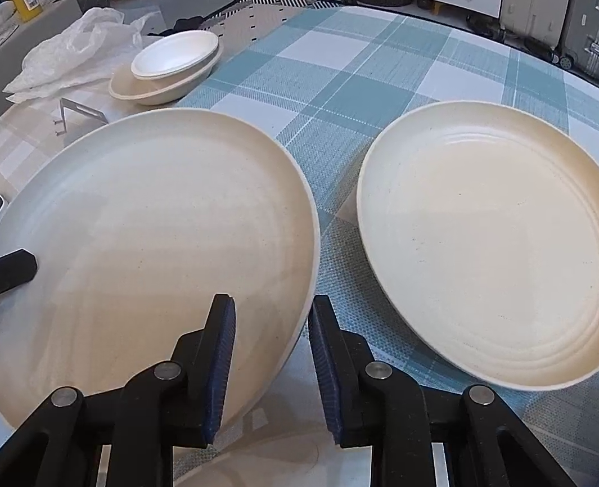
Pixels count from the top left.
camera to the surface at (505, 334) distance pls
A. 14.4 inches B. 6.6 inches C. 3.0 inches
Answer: B
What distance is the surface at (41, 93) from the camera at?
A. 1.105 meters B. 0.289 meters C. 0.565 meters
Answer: C
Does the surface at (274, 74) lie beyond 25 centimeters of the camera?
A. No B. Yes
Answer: B
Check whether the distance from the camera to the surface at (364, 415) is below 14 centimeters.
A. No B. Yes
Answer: B
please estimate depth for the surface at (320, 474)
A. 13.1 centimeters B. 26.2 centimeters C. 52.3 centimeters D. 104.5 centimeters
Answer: A
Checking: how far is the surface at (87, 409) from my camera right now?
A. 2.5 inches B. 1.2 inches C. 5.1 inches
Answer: A
